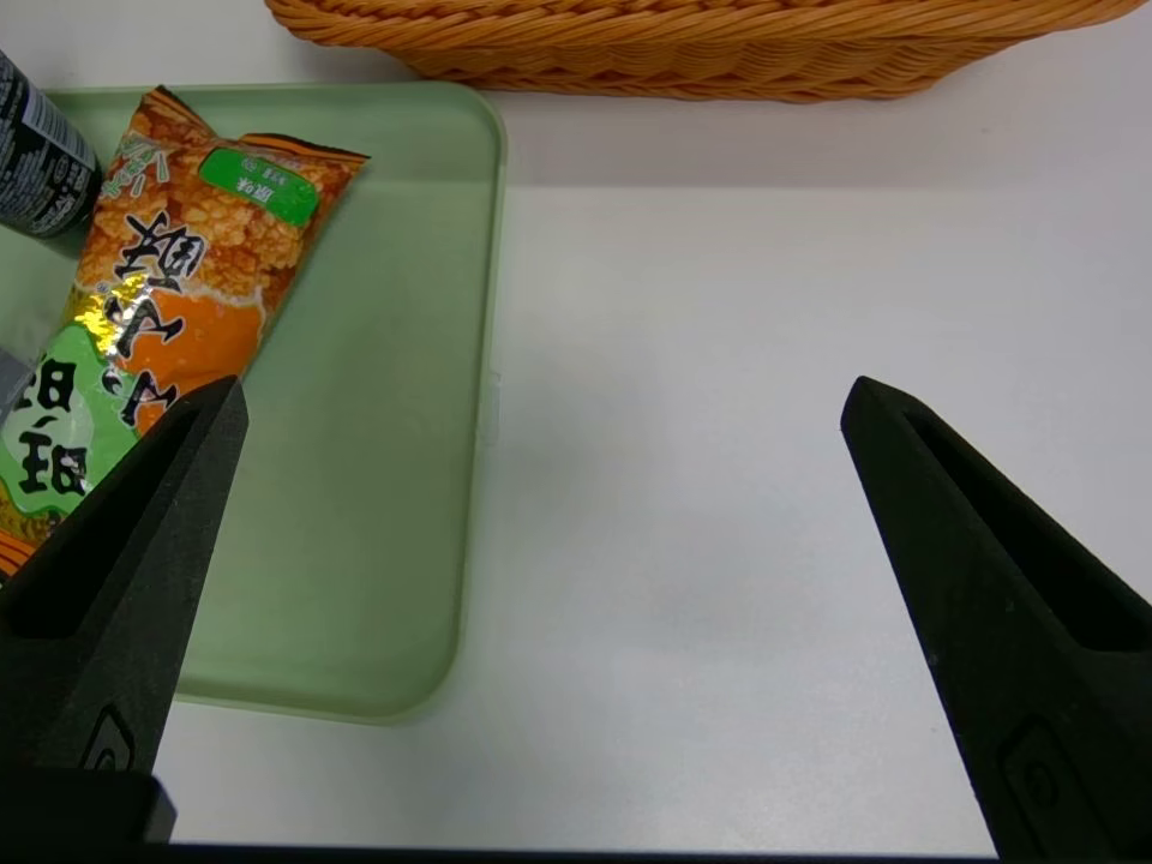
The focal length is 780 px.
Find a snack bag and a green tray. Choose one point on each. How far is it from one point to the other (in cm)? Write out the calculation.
Snack bag: at (214, 205), depth ≈ 29.1 cm
Green tray: at (331, 601), depth ≈ 31.0 cm
Gap in the image plane ≈ 15.8 cm
Depth gap = 31.0 - 29.1 = 1.9 cm
Distance = √(gap in the image plane² + depth gap²) = √(15.8² + 1.9²) = 15.9 cm
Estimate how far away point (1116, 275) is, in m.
0.293
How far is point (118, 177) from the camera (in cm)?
29.7
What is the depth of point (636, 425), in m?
0.309
